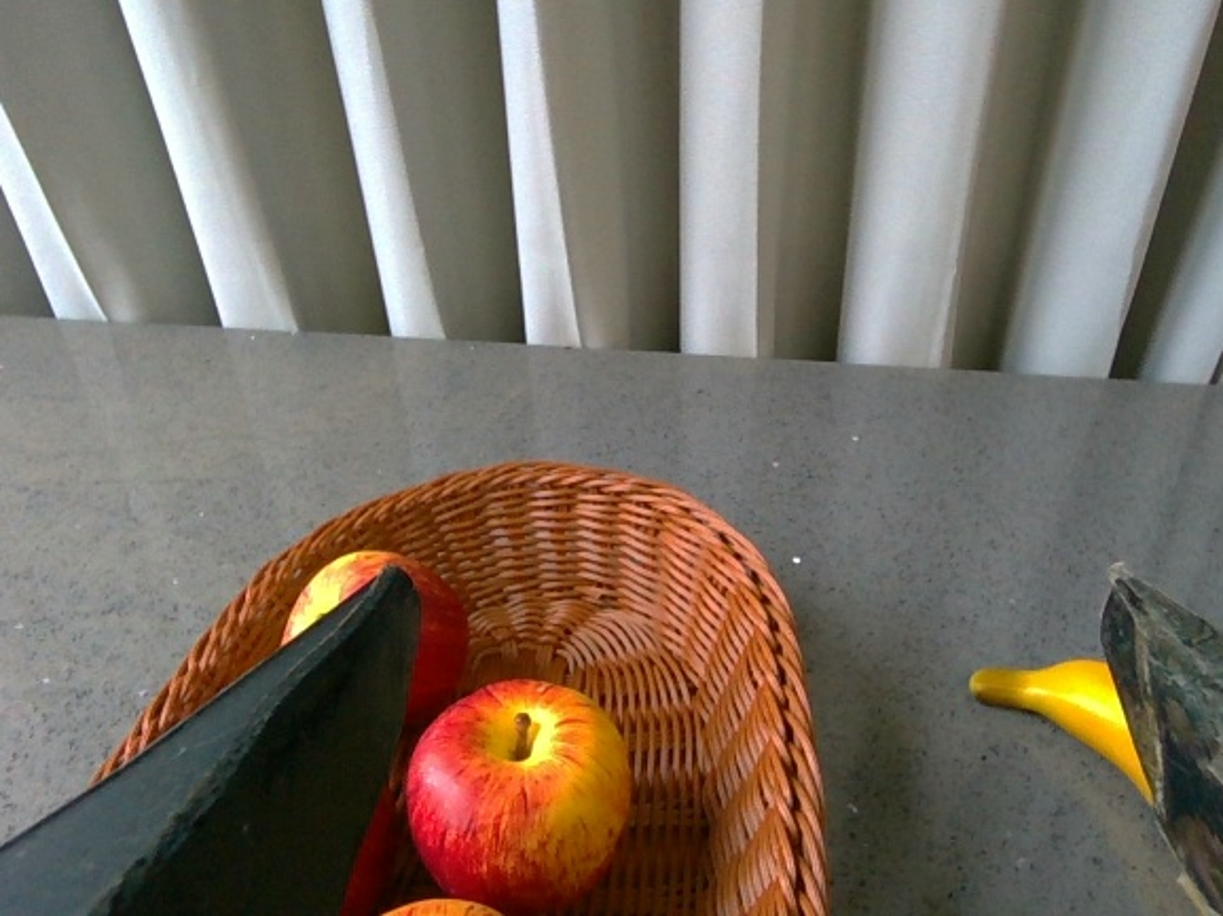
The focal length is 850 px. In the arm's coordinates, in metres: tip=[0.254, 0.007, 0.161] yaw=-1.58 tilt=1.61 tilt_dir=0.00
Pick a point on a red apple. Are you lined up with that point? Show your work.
Red apple: pixel (519, 773)
Where the gripper would land if lowered vertically: below the picture
Gap right in the picture ≈ -0.054 m
Gap up in the picture ≈ 0.100 m
Picture right, in the arm's axes = (cos(yaw), sin(yaw)) = (cos(-1.58), sin(-1.58)) = (-0.009, -1.000)
Picture up, in the arm's axes = (-sin(yaw), cos(yaw)) = (1.000, -0.009)
Move = gap right · picture right + gap up · picture up = -0.054 · (-0.009, -1.000) + 0.100 · (1.000, -0.009) = (0.100, 0.053) m
Target = tip + move = (0.254, 0.007) + (0.100, 0.053) = (0.354, 0.060) m
Distance to move = √(0.100² + 0.053²) = 0.113 m
Lined up (within 0.02 m)? 0.113 ≥ 0.02, so no
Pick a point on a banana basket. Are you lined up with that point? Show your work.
Banana basket: pixel (604, 582)
Where the gripper would land if lowered vertically: below the picture
Gap right in the picture ≈ -0.040 m
Gap up in the picture ≈ 0.256 m
Picture right, in the arm's axes = (cos(yaw), sin(yaw)) = (cos(-1.58), sin(-1.58)) = (-0.009, -1.000)
Picture up, in the arm's axes = (-sin(yaw), cos(yaw)) = (1.000, -0.009)
Move = gap right · picture right + gap up · picture up = -0.040 · (-0.009, -1.000) + 0.256 · (1.000, -0.009) = (0.256, 0.038) m
Target = tip + move = (0.254, 0.007) + (0.256, 0.038) = (0.510, 0.045) m
Distance to move = √(0.256² + 0.038²) = 0.259 m
Lined up (within 0.02 m)? 0.259 ≥ 0.02, so no
